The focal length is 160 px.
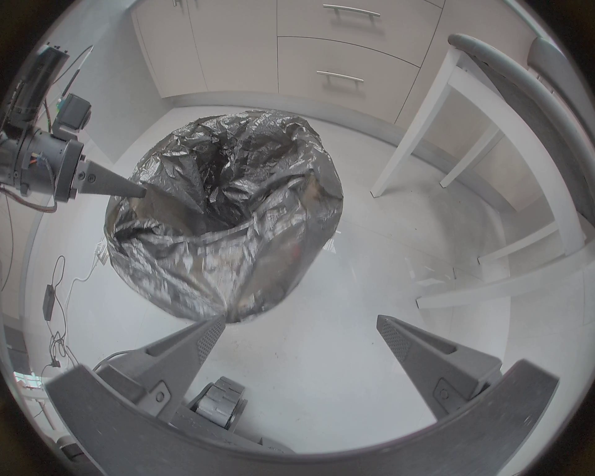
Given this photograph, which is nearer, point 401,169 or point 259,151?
point 259,151

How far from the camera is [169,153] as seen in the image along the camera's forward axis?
158 mm

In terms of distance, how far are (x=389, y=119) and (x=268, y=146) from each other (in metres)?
0.53

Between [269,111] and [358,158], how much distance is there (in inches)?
17.10

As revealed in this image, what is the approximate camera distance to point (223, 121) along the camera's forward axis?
19.4 cm

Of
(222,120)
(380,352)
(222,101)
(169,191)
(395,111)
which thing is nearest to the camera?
(169,191)

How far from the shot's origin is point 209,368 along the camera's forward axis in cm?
26.4

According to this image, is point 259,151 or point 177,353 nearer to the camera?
point 177,353

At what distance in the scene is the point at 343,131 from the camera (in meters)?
0.58

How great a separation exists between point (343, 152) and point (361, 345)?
0.59m

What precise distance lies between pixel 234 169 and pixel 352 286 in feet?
1.10

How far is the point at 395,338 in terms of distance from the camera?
68 millimetres

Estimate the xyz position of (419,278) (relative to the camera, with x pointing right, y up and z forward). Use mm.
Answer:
(332, -110, 365)

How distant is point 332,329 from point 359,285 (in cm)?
11.8

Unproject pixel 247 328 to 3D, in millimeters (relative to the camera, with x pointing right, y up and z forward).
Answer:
(-108, -194, 308)

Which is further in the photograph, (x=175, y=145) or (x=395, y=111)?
(x=395, y=111)

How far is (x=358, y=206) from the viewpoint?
437mm

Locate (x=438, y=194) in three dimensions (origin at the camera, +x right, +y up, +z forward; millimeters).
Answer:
(545, 170, 483)

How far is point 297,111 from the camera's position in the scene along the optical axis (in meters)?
0.60

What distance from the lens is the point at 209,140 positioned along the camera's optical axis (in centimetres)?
20.0

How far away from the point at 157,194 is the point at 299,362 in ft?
1.24

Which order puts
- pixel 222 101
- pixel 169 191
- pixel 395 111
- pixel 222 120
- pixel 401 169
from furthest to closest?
pixel 222 101, pixel 401 169, pixel 395 111, pixel 222 120, pixel 169 191

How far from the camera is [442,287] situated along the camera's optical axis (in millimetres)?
355
